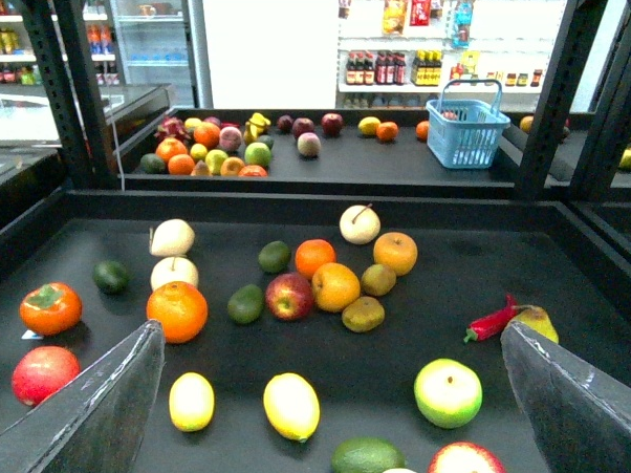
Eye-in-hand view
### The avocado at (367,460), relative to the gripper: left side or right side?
Right.

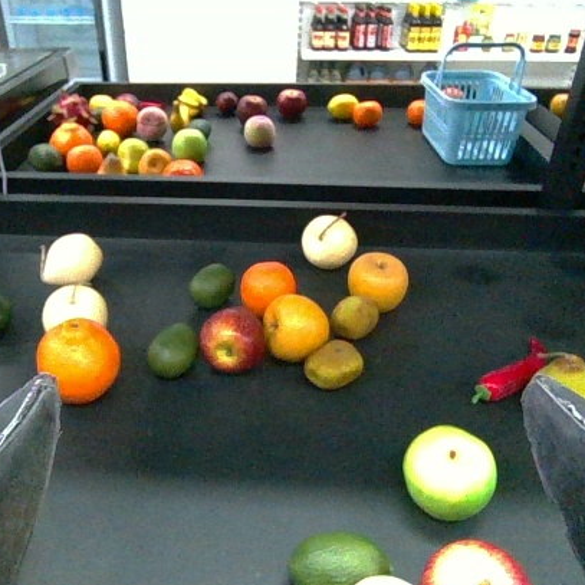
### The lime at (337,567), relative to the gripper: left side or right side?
Right.

